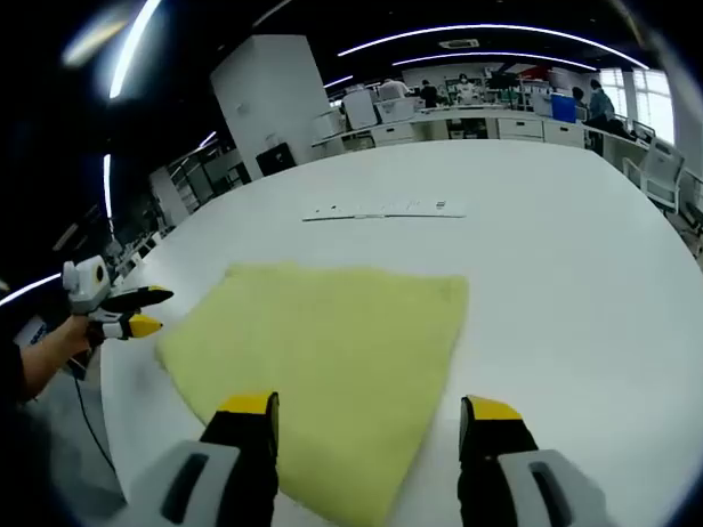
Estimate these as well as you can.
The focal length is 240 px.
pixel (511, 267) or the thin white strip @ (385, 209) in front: pixel (511, 267)
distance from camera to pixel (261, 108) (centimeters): 221.7
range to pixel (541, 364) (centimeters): 11.5
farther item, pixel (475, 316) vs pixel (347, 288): pixel (347, 288)
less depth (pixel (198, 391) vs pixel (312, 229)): pixel (198, 391)
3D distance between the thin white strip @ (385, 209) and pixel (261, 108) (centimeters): 273.9
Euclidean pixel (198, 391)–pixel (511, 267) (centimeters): 34.1
